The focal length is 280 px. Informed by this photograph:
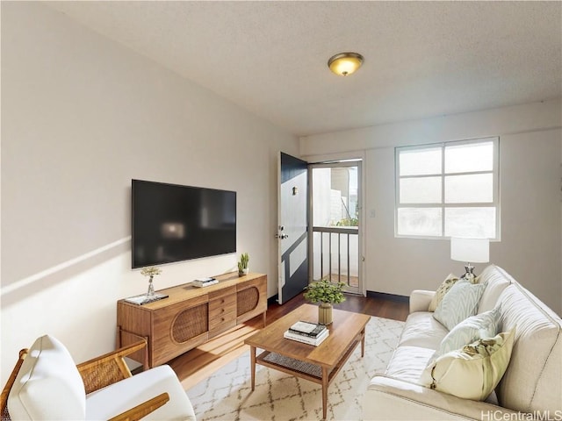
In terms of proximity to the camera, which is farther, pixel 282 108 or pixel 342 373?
pixel 282 108

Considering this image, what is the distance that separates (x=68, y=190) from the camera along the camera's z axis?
188 centimetres

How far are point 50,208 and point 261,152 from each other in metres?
2.50

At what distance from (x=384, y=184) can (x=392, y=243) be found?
877mm

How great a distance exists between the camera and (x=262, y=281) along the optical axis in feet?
10.3

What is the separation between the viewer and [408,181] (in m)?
4.11

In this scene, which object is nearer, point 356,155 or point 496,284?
point 496,284

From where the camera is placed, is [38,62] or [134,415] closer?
[134,415]

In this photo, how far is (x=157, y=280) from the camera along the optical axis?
2451 millimetres

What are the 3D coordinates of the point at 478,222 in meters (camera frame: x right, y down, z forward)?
(2.58, 0.16, 3.68)

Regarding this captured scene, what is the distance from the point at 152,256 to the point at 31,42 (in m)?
1.61

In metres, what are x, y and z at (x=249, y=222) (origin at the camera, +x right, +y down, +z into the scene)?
(-0.40, 0.15, 3.59)

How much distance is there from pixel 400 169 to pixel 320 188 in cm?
130

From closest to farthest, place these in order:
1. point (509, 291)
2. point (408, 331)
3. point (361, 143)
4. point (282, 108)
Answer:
point (509, 291) < point (408, 331) < point (282, 108) < point (361, 143)

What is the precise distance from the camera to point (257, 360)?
1.96m

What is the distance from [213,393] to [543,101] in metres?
4.52

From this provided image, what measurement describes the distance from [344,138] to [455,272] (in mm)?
2474

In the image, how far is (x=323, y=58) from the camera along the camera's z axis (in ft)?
7.75

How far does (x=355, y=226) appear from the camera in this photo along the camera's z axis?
4.52 m

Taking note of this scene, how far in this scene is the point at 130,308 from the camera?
2076 mm

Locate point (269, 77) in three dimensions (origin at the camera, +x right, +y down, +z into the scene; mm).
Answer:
(-115, -1285, 2717)

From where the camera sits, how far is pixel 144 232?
228 centimetres

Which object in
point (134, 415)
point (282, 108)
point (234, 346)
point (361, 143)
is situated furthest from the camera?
point (361, 143)
